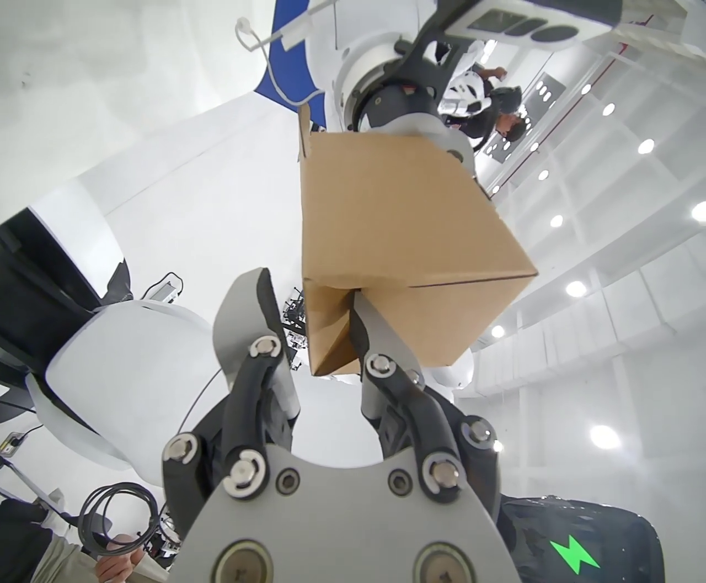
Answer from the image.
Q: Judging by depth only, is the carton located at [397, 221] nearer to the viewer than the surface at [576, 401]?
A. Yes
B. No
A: A
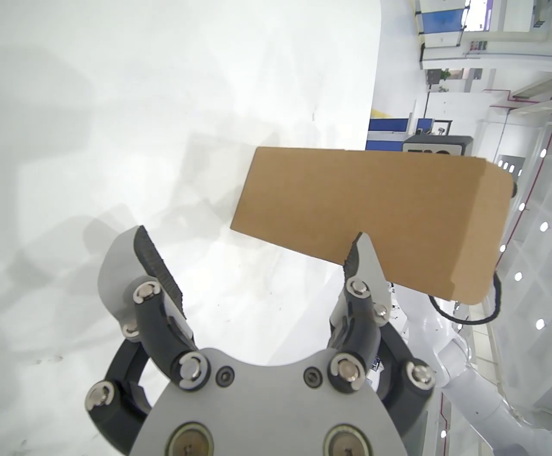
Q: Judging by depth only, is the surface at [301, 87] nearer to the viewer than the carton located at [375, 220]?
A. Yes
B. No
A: B
